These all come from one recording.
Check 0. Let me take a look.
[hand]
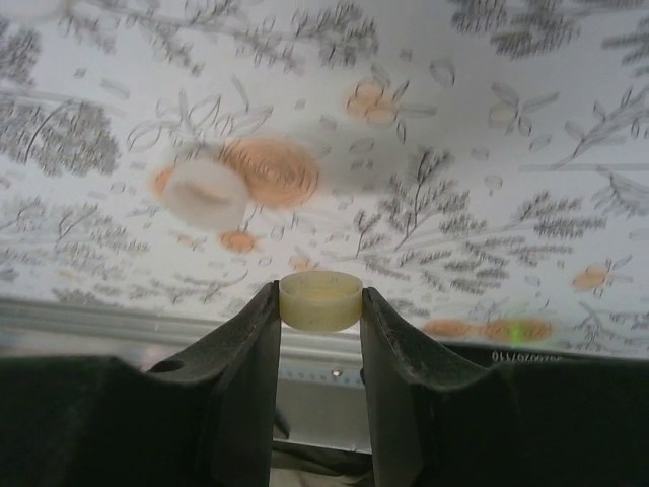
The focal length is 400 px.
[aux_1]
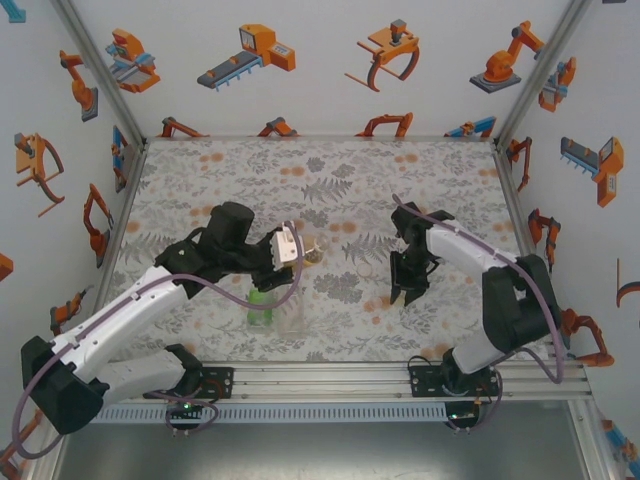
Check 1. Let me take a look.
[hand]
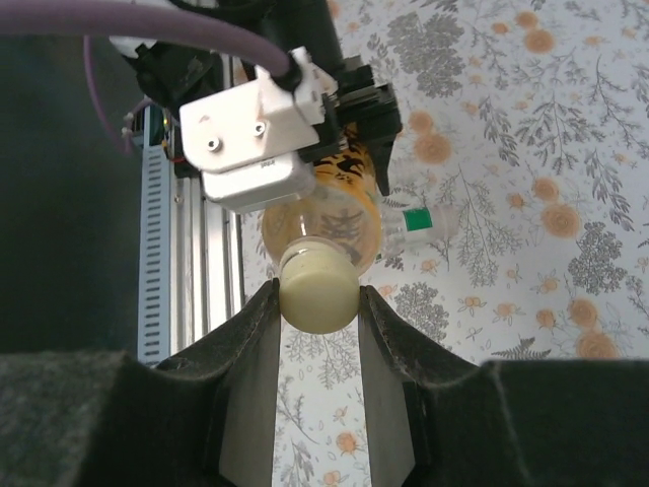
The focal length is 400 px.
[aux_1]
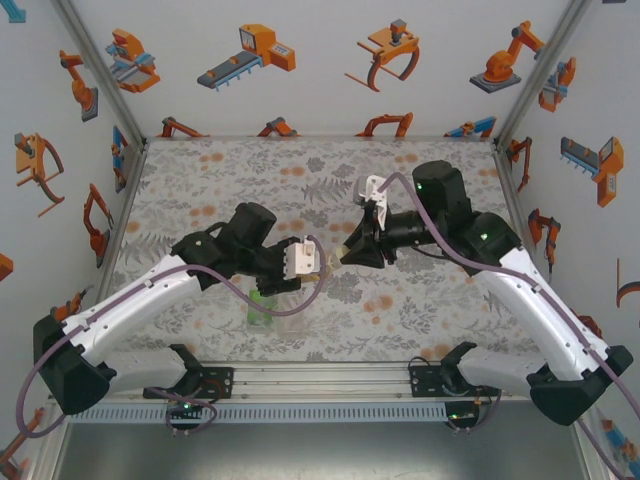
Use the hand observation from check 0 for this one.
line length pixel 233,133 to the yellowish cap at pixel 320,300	0.07 m.
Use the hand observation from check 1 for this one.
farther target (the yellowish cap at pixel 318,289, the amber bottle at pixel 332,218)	The amber bottle.
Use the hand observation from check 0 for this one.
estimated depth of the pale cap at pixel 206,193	0.17 m.
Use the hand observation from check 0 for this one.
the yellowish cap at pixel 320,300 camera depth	0.14 m.
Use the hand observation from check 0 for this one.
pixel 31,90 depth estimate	0.14 m.
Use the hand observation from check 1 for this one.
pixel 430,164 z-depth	0.50 m.
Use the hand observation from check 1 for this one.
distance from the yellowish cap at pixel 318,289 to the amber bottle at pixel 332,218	0.06 m.
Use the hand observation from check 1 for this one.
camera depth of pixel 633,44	0.52 m.
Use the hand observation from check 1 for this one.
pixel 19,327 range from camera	0.50 m.
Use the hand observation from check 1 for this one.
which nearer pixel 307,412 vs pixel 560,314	Pixel 307,412.
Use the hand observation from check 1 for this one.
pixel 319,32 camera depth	0.21 m.
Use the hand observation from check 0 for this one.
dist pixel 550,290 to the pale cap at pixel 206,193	0.17 m.
